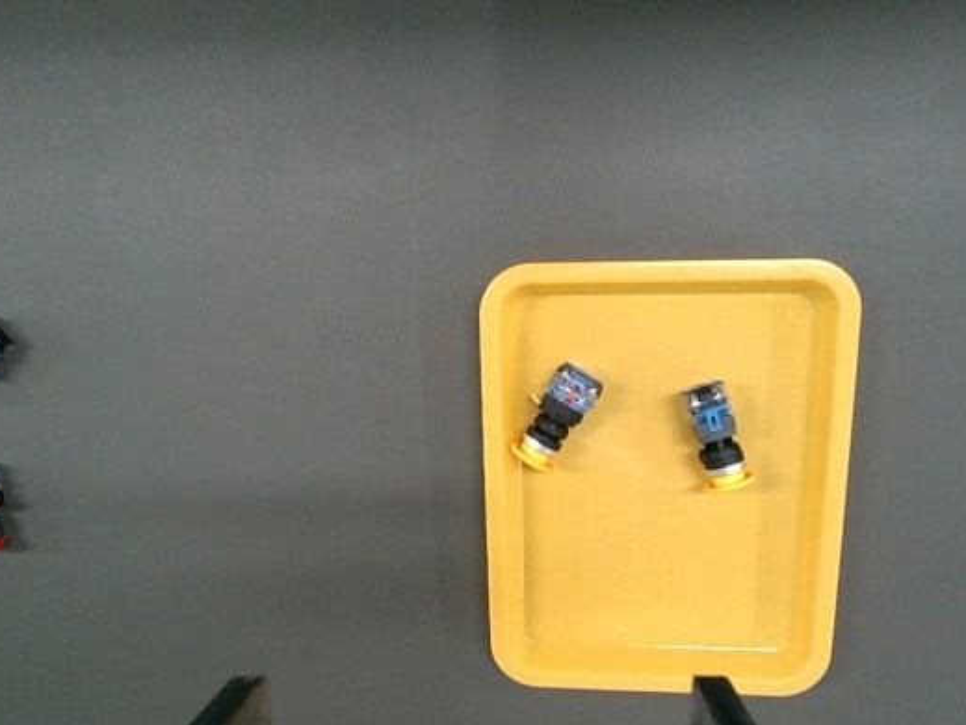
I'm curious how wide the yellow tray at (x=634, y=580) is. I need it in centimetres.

about 26.6 cm

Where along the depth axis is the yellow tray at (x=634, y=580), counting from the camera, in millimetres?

about 587 mm

